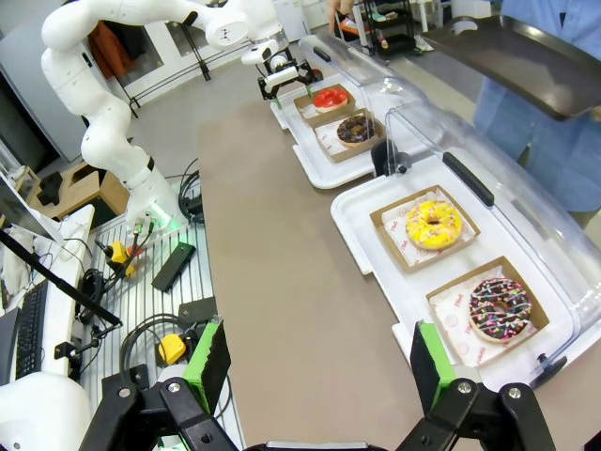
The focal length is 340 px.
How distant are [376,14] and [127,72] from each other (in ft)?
9.73

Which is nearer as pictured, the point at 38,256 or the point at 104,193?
the point at 38,256

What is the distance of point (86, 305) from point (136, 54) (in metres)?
3.94

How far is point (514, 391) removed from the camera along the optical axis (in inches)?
3.26

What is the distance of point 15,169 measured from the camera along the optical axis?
8.643 feet

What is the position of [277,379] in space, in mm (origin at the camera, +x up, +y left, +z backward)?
(-216, 36, -475)

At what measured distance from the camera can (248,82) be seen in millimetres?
3206

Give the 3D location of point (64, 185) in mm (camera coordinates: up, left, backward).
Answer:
(433, 2137, -2530)

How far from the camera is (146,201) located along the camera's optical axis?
0.93 m

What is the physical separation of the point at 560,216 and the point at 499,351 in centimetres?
19.7

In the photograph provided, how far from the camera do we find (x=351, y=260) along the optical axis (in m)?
0.57

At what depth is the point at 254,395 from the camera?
468 mm

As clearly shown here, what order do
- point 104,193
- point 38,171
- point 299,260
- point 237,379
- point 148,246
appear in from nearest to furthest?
point 237,379 → point 299,260 → point 148,246 → point 104,193 → point 38,171

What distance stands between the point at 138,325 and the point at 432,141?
0.75 m

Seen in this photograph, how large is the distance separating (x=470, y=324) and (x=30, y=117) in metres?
5.18

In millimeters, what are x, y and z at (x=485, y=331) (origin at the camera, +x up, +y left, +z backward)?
(-128, -243, -392)

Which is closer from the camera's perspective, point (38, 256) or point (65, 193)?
point (38, 256)

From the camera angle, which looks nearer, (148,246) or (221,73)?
(148,246)

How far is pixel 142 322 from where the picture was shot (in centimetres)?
76.0

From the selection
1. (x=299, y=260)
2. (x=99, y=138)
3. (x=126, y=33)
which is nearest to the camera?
(x=299, y=260)

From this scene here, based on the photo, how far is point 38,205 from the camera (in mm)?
2420

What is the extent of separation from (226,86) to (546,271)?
3554mm

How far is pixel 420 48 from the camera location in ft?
9.09
